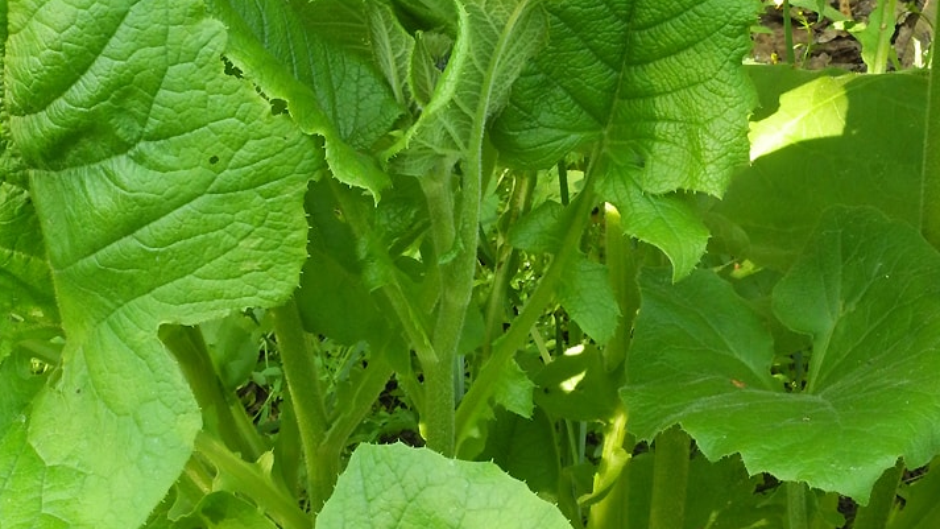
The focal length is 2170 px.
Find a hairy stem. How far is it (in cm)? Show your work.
Location: (524, 319)
Opposite edges: (456, 446), (592, 184)
Span in the image = √((592 − 456)² + (446 − 184)²) = 295 px
Real span ≈ 18.6 cm
Depth = focal length × real span ÷ span in the image = 2170 × 18.6 ÷ 295 = 136.8 cm
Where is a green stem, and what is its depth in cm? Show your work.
Location: (450, 296)
Opposite edges: (438, 450), (470, 145)
Span in the image = √((470 − 438)² + (450 − 145)²) = 307 px
Real span ≈ 18.6 cm
Depth = focal length × real span ÷ span in the image = 2170 × 18.6 ÷ 307 = 131.5 cm
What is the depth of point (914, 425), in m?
1.221
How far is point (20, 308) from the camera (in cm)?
125.7
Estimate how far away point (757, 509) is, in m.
1.662
